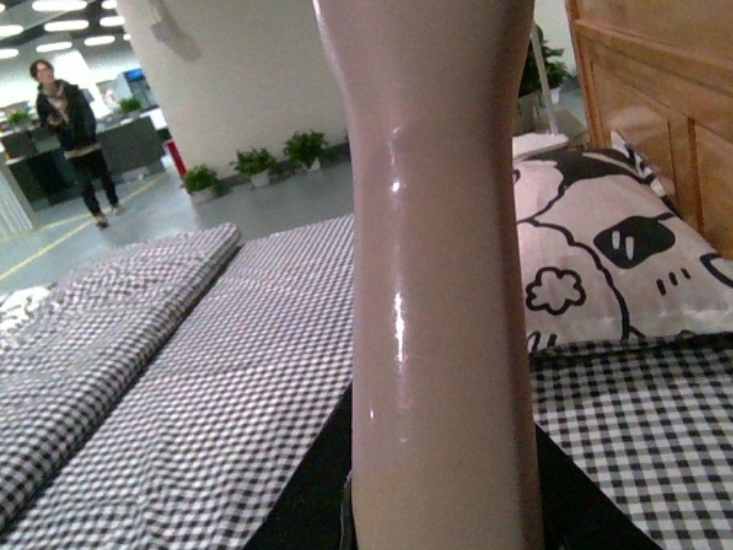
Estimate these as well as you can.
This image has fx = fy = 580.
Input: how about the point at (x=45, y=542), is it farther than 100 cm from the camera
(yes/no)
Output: No.
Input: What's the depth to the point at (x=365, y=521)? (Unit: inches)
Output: 2.8
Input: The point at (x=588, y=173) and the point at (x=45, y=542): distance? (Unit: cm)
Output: 90.5
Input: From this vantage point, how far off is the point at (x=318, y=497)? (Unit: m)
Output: 0.074
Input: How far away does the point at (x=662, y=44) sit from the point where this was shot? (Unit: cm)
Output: 74.3
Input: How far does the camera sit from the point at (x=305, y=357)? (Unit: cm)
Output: 100.6
